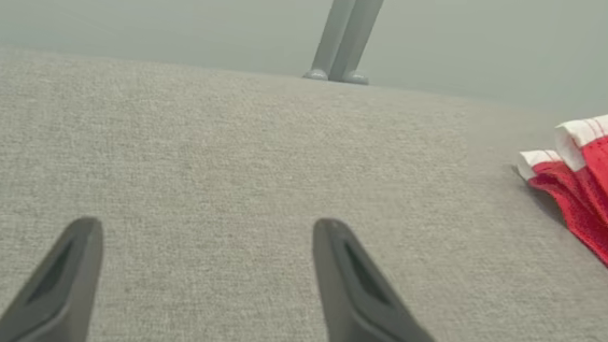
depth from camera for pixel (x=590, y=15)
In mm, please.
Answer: 852
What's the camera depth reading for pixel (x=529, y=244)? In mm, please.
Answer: 277
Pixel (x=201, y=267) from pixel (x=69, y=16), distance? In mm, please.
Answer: 520
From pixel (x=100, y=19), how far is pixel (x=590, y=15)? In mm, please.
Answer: 688
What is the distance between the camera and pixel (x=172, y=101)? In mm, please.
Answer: 306
